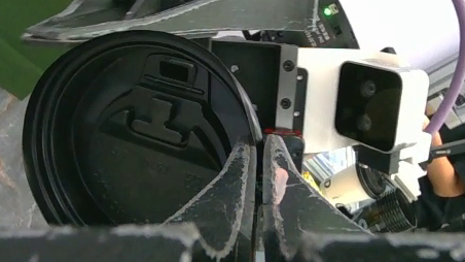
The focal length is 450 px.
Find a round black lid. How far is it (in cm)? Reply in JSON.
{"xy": [133, 136], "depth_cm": 17.0}
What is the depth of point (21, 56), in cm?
45.3
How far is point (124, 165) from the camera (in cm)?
17.2
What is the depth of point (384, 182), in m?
0.93
